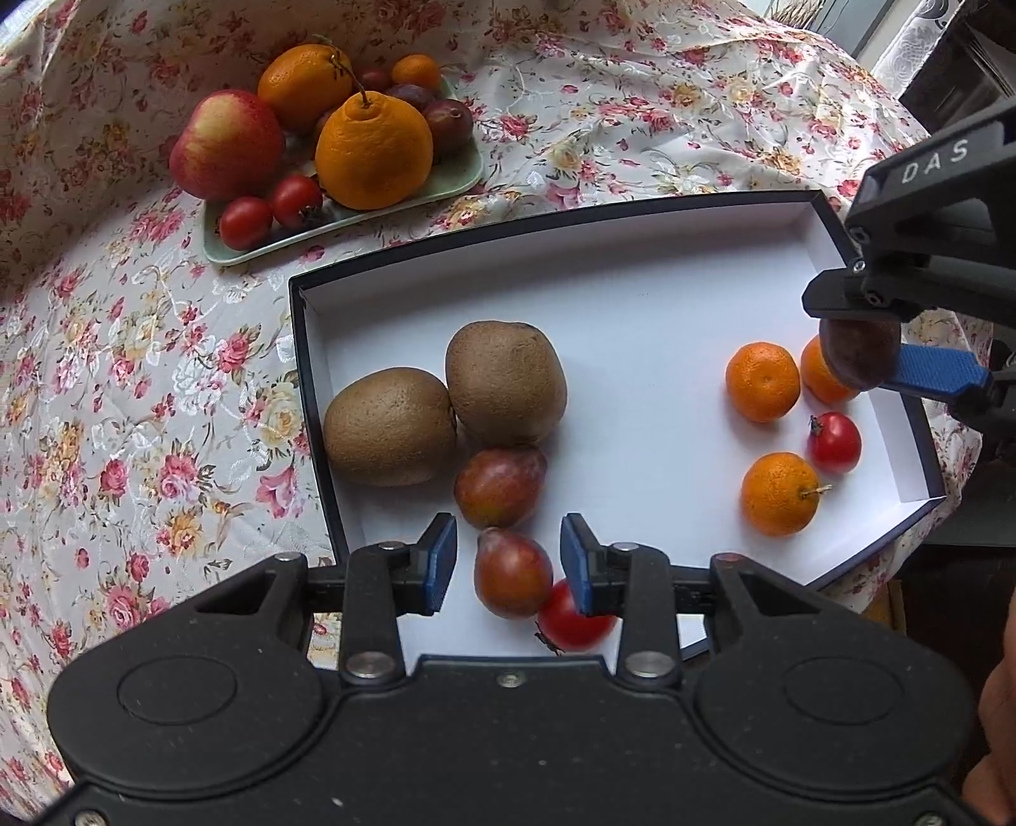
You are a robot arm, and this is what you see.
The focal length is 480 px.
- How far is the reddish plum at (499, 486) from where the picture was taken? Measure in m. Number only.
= 0.194
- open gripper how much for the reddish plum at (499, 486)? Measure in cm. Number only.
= 3.7
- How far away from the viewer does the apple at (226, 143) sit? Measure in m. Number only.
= 0.202
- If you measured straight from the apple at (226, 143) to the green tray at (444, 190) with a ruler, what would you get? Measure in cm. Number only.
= 13.9
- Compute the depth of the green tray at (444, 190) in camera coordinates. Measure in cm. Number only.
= 26.7
